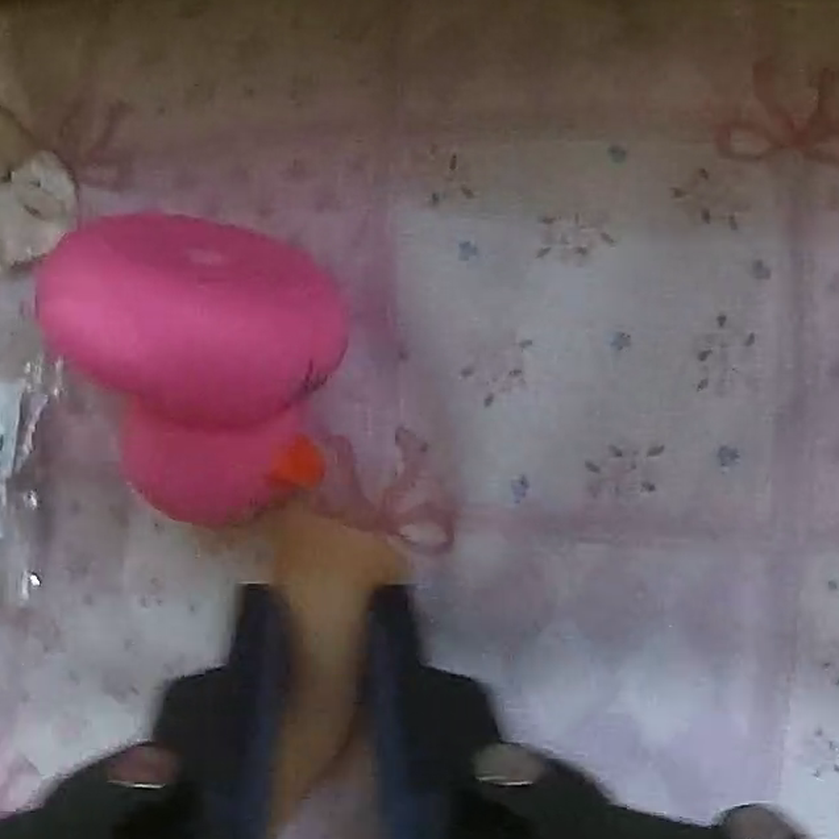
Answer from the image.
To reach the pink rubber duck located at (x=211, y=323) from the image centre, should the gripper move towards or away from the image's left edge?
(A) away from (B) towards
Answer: (B) towards
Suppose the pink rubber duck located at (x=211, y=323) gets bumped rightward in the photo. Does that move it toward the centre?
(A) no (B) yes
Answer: (B) yes
